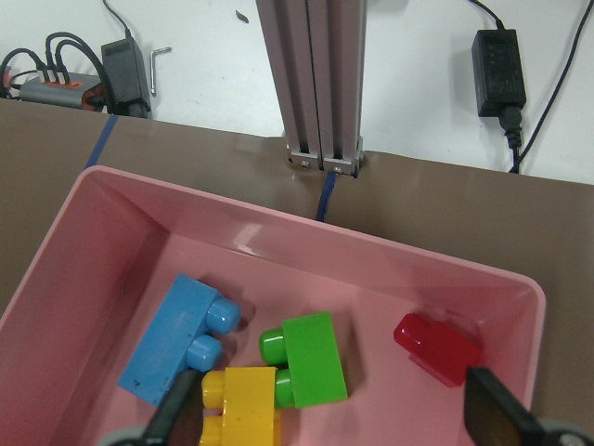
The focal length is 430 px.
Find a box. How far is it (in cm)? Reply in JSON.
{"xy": [126, 231], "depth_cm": 38.0}
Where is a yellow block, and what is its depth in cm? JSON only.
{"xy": [248, 422], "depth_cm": 30.5}
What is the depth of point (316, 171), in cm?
41.0
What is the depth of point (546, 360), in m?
0.333
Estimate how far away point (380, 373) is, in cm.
34.0
